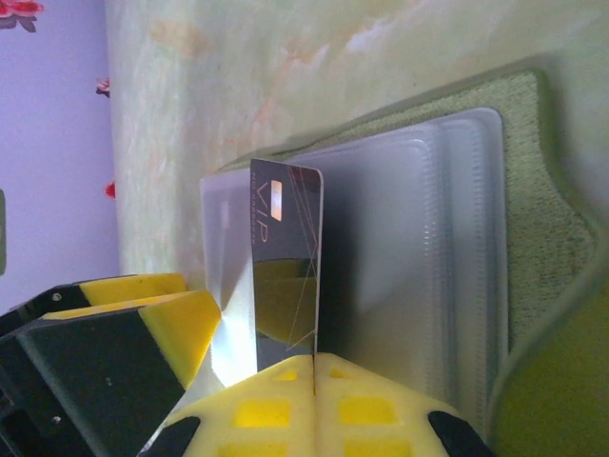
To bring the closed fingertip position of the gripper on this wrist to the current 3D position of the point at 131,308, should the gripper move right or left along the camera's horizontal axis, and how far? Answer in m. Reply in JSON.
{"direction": "left", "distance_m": 0.064}

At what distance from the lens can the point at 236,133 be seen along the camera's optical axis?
0.172 meters

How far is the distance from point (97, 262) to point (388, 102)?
631mm

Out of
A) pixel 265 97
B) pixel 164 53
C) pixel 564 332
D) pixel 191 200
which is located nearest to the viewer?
pixel 564 332

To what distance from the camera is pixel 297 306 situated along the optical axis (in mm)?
101

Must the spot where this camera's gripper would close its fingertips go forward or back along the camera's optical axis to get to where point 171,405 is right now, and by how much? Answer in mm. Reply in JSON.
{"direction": "forward", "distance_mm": 40}

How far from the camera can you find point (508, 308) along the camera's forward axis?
0.071 m

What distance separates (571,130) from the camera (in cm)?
6.1

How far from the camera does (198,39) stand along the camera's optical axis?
0.693 feet

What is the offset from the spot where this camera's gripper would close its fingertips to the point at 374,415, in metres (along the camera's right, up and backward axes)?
(0.011, 0.000, 0.020)

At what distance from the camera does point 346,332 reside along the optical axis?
108mm

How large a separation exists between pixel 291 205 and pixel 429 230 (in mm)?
36

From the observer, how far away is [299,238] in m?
0.098

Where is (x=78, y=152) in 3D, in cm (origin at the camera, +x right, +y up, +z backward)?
(-37.2, 12.4, -59.6)

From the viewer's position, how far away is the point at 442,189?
82 millimetres

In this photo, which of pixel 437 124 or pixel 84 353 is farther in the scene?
pixel 84 353

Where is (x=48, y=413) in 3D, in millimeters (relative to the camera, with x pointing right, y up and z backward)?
(-85, -60, -120)

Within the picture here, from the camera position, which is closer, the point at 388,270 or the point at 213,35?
the point at 388,270

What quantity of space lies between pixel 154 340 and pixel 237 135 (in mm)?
95

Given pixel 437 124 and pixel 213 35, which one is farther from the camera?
pixel 213 35

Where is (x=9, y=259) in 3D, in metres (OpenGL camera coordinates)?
(-0.440, -0.045, -0.542)

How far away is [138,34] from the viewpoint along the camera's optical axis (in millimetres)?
353

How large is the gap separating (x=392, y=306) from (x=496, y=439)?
3.5 centimetres

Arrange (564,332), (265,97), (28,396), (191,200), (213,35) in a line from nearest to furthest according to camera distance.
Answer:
(564,332) < (28,396) < (265,97) < (213,35) < (191,200)

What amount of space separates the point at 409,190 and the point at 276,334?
2.26 inches

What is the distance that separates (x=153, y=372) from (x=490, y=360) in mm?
110

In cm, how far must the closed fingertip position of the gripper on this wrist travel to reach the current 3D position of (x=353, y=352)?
1.8
